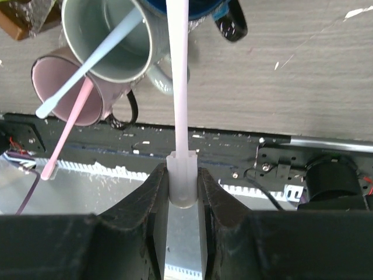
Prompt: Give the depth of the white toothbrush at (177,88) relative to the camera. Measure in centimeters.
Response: 11.5

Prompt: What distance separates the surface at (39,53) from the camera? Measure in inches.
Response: 14.7

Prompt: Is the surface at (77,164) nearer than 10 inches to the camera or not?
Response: no

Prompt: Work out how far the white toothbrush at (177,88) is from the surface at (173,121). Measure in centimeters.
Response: 26.7

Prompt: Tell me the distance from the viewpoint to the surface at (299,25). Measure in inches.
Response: 10.1

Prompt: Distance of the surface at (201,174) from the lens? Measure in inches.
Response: 5.2

